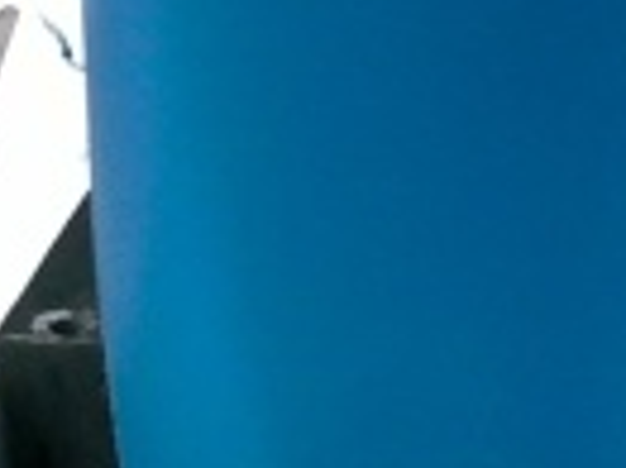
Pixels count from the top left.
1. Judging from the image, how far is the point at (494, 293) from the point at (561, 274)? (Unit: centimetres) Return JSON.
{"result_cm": 0.3}
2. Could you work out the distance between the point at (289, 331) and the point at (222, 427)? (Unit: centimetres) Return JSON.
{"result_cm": 0.9}
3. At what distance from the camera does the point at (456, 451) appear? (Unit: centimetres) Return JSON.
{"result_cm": 5.4}
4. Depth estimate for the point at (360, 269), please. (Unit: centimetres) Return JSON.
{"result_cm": 5.1}
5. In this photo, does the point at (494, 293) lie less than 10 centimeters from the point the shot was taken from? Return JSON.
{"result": true}
